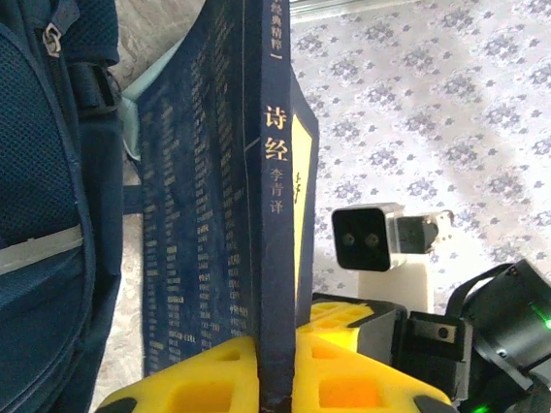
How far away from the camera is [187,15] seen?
48.4 centimetres

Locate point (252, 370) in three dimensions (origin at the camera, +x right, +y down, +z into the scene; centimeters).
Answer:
(-0.4, 3.1, 7.1)

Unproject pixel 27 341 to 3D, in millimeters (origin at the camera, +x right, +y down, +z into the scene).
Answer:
(-105, 57, 154)

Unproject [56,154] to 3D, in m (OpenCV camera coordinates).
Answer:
(-0.101, -0.024, 0.171)

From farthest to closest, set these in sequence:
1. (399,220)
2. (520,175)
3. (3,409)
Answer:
1. (520,175)
2. (399,220)
3. (3,409)

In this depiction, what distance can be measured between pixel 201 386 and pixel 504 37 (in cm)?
78.7

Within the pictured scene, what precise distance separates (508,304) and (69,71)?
0.961 feet

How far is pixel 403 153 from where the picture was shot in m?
0.690

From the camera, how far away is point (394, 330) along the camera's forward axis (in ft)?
0.619

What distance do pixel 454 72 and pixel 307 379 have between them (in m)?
0.735

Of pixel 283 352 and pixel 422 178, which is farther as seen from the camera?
pixel 422 178

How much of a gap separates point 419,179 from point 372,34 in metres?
0.287

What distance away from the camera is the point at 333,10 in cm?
74.4

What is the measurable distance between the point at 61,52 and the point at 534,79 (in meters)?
0.714

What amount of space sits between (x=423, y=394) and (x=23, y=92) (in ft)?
0.606

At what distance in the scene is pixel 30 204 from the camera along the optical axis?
0.157m

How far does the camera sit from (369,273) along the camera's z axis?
0.214 metres

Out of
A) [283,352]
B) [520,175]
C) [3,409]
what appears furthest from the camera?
[520,175]

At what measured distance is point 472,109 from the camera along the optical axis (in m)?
0.668

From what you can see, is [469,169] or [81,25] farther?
[469,169]

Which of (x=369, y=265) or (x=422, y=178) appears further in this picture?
(x=422, y=178)

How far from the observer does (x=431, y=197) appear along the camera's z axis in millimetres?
675

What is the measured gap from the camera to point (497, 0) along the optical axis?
2.202 feet
